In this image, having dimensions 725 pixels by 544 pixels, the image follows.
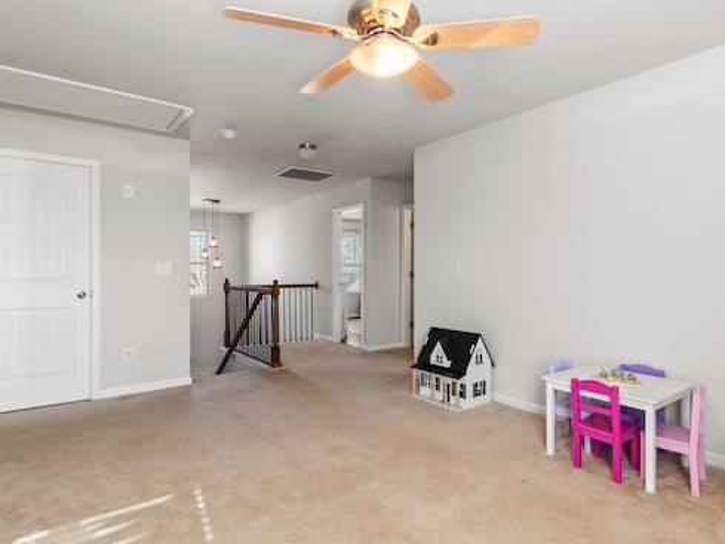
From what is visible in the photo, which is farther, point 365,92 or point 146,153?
point 146,153

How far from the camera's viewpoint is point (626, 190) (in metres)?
2.71

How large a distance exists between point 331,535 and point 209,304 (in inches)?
333

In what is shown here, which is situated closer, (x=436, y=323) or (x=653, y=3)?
(x=653, y=3)

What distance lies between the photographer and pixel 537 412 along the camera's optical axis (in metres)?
3.29

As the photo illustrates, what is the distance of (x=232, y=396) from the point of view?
402 centimetres

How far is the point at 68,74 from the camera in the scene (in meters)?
2.95

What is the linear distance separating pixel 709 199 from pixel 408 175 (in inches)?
152

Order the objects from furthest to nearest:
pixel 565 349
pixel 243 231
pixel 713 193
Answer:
pixel 243 231, pixel 565 349, pixel 713 193

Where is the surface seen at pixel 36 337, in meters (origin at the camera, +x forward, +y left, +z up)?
(3.79, 2.61, -0.52)

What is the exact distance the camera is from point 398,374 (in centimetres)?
465

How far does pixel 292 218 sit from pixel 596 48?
6.15 m

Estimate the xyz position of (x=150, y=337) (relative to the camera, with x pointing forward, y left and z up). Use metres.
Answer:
(4.24, 1.93, -0.60)

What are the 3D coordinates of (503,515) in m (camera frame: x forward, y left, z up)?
(1.96, -0.65, -1.12)

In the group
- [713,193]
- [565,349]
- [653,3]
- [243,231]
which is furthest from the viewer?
[243,231]

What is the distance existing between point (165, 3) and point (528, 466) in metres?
3.04

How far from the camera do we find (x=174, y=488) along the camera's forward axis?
2.36m

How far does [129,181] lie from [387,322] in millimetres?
3511

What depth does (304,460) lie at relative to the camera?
264cm

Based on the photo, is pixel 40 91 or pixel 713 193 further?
pixel 40 91

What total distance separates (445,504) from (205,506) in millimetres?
1146

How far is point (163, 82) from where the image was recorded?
9.94ft

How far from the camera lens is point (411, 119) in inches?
141
